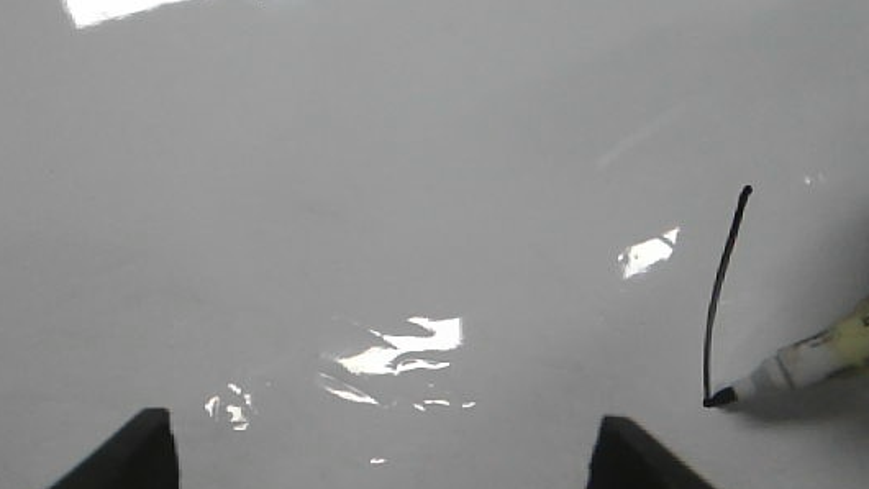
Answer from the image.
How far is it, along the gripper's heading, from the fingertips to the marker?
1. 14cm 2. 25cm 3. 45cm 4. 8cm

1. 14cm

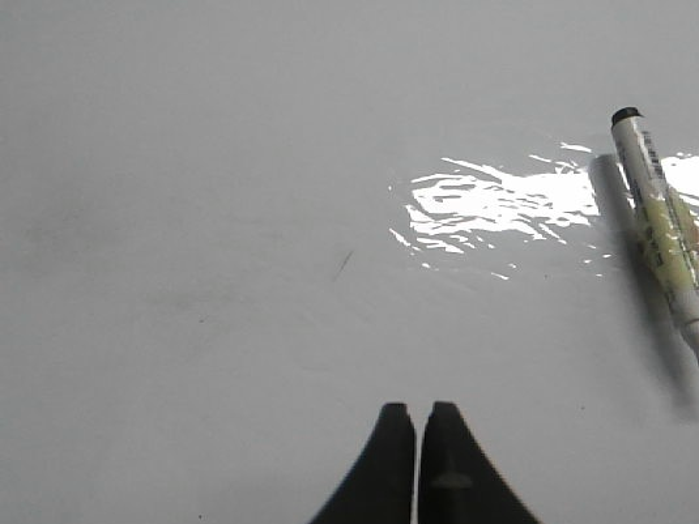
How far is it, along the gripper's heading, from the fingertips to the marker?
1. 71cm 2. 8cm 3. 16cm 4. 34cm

3. 16cm

